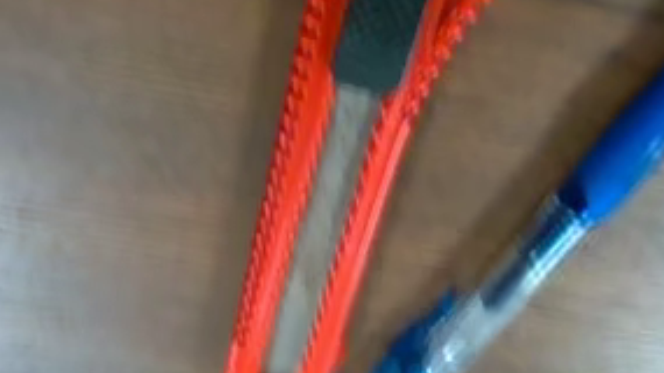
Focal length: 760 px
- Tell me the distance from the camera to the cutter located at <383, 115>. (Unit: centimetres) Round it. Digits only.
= 15
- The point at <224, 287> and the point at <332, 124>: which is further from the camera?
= point at <224, 287>
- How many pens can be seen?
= One pen.
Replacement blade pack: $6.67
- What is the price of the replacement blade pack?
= $6.67
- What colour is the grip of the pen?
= The grip of the pen is blue.
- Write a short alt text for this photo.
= A utility knife and a pen lie next to each other on a wooden surface.
